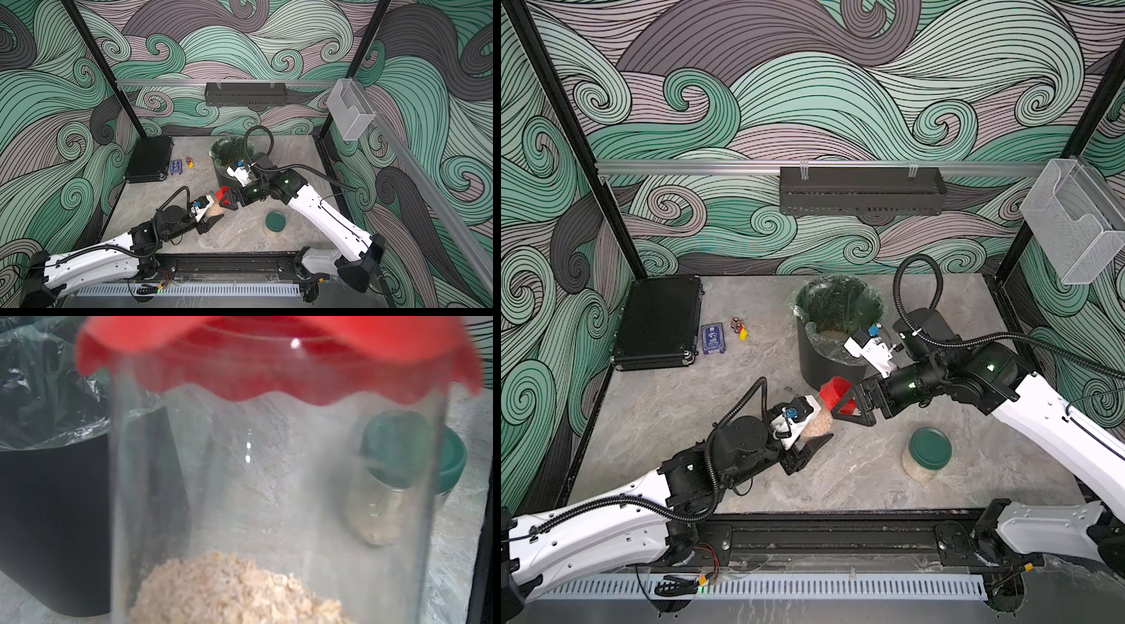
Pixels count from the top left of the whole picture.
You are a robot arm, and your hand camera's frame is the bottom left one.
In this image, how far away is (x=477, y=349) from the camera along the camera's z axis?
1.809 feet

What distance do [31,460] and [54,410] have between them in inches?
1.27

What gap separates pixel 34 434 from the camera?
15.8 centimetres

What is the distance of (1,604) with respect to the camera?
1.068 feet

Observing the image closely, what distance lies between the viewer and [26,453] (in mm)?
163

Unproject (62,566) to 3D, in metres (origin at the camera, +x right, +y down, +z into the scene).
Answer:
(-0.148, 0.073, 0.251)

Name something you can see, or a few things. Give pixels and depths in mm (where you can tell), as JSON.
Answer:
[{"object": "small clear jar", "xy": [269, 468]}, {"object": "black bin", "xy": [1, 486], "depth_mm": 179}]

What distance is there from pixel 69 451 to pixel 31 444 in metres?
0.018

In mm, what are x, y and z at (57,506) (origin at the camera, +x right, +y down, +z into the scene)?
(-122, 22, 202)

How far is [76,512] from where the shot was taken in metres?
0.214

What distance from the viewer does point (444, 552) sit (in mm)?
331

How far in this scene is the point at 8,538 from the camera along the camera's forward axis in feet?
0.710

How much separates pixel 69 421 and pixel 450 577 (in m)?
0.357

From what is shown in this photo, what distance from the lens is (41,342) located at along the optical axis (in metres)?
0.144
